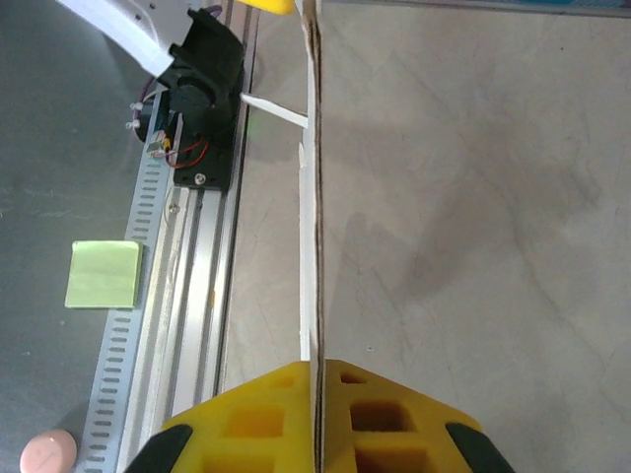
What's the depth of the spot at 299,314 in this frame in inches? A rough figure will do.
18

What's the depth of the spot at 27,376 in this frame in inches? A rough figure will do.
16

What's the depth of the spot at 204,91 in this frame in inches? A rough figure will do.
16

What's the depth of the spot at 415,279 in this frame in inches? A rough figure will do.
18

